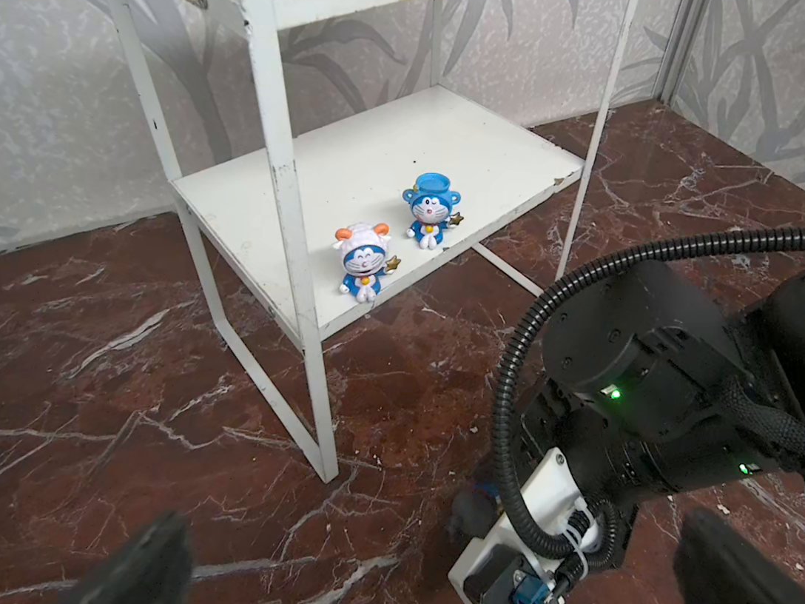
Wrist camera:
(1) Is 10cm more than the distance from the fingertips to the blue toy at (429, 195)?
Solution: No
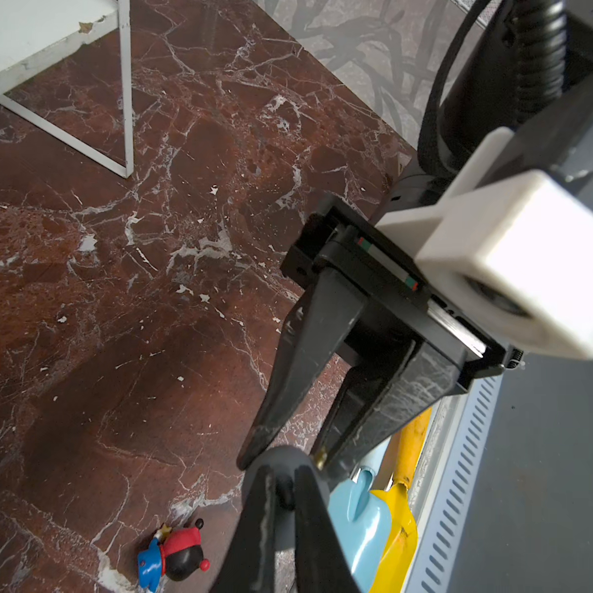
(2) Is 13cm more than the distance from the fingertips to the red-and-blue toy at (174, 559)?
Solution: No
